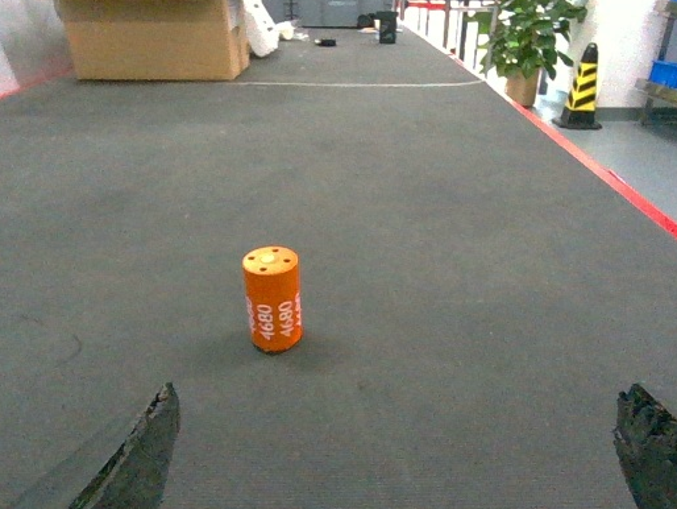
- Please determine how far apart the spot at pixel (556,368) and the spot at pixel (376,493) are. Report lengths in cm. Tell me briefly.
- Somewhere around 18.9 cm.
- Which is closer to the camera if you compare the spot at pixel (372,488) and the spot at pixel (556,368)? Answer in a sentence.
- The spot at pixel (372,488) is nearer the lens.
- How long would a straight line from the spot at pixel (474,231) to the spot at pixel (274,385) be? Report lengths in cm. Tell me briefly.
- Around 35.0 cm, point to point.
